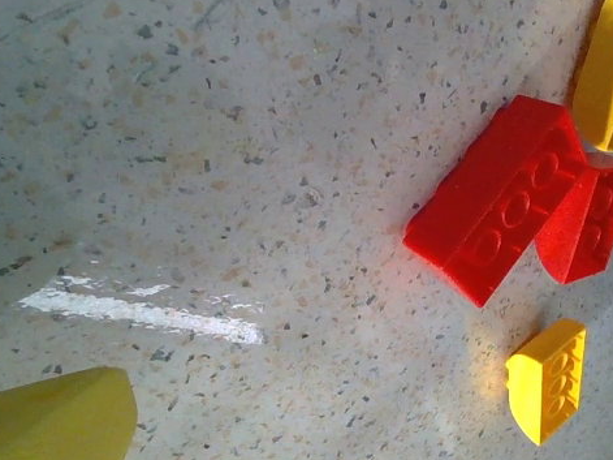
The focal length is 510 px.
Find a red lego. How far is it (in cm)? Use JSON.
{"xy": [487, 210], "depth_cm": 15.1}
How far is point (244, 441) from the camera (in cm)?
16.2
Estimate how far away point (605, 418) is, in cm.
37.8
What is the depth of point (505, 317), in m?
0.230
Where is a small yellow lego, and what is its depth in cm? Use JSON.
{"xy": [545, 370], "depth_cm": 22.4}
